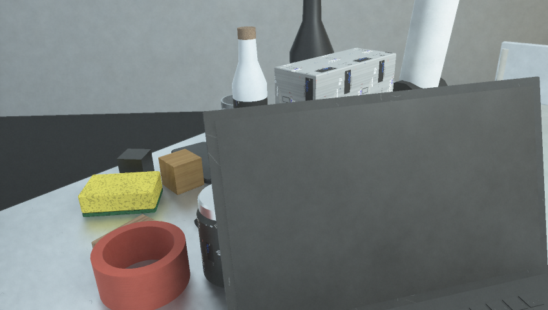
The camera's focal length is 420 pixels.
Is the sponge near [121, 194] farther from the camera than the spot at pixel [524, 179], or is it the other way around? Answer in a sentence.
Seen from the camera, of the sponge near [121, 194] and the spot at pixel [524, 179] the further one is the sponge near [121, 194].
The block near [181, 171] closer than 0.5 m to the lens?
no
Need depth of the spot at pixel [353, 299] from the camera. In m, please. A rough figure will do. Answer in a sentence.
The spot at pixel [353, 299] has a depth from the camera of 0.41 m.
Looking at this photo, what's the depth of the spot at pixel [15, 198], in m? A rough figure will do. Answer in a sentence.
The camera sees the spot at pixel [15, 198] at a depth of 2.46 m.
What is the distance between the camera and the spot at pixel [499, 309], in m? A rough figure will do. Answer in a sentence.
The spot at pixel [499, 309] appears at a camera distance of 0.41 m.
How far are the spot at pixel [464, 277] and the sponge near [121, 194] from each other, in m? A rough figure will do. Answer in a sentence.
Measured point to point, the spot at pixel [464, 277] and the sponge near [121, 194] are 0.45 m apart.
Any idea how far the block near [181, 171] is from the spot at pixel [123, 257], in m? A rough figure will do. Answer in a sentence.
A string stretched from the block near [181, 171] to the spot at pixel [123, 257] would measure 0.18 m.
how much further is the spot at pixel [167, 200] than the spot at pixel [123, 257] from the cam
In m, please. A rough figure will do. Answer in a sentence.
How much farther the spot at pixel [167, 200] is than the spot at pixel [123, 257] from the camera: 0.15 m.
